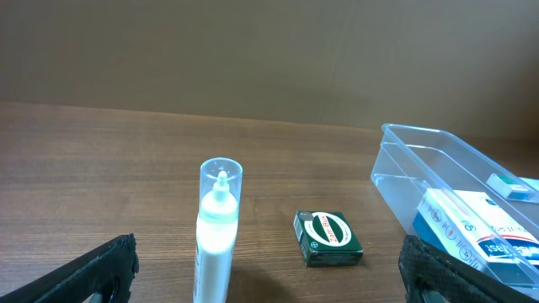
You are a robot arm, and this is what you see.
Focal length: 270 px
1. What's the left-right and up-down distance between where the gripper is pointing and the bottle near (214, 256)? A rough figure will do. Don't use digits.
Four centimetres left, then seven centimetres down.
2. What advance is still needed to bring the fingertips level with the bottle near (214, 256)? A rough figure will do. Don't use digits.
Six centimetres.
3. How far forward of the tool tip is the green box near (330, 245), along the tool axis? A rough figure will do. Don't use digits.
Fifteen centimetres.
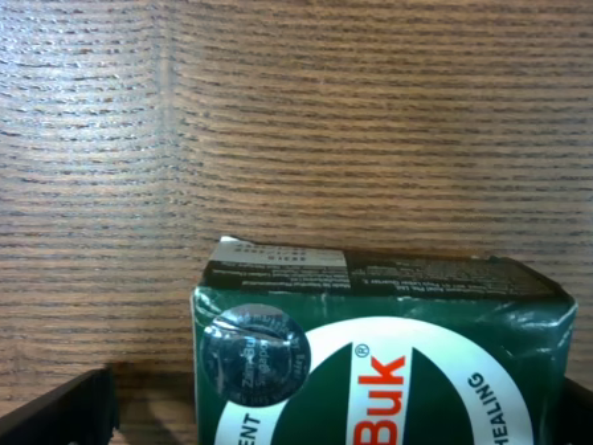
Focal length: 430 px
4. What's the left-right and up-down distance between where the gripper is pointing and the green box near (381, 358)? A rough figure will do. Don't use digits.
One centimetre right, then two centimetres up.
